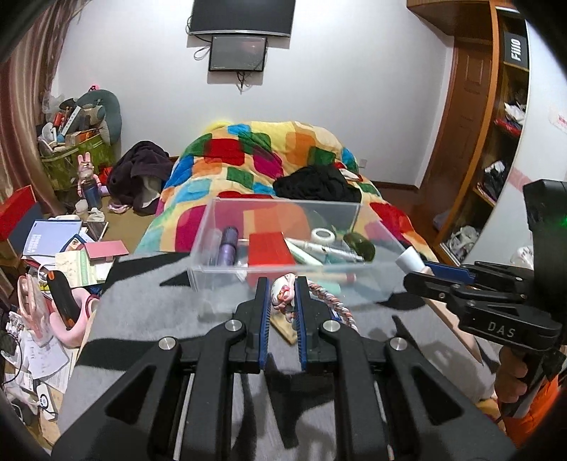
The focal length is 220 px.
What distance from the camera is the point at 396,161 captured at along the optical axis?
6.724 ft

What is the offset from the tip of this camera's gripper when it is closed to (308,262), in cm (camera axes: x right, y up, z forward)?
(3.5, -1.3, 17.3)

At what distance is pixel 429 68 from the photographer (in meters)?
1.373

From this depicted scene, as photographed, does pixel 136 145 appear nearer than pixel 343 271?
No

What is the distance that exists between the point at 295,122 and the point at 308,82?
0.865 meters

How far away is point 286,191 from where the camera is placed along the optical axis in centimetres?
70.3

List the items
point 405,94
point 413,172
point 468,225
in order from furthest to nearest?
point 413,172 → point 405,94 → point 468,225

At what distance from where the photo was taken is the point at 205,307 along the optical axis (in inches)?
8.56

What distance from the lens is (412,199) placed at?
212.9cm

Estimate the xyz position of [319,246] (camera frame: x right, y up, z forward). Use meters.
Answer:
(0.052, -0.025, 0.318)

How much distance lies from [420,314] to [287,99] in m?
1.686

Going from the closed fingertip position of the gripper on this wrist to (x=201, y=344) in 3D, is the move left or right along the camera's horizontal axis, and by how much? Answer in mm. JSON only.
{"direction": "left", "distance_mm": 29}

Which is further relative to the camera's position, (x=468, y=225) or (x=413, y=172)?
(x=413, y=172)

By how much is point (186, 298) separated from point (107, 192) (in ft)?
3.413

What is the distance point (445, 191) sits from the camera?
176.7 cm

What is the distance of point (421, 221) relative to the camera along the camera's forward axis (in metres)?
1.727

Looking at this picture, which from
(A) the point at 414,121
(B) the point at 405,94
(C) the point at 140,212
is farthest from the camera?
(A) the point at 414,121

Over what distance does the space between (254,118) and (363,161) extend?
3.684ft

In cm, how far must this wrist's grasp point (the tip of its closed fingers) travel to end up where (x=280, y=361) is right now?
11.3

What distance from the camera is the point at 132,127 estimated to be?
1291 mm

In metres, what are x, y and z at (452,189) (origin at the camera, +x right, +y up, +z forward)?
(1.679, 0.389, 1.666)

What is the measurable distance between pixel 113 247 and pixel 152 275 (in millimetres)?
468

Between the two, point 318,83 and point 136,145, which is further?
point 318,83

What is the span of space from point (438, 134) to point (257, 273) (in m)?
2.535

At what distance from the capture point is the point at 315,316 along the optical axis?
8.4cm

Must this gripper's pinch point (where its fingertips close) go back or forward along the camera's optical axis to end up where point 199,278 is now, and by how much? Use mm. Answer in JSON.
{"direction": "forward", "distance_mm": 60}

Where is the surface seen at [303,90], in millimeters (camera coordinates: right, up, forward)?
(153, 1089, 1459)
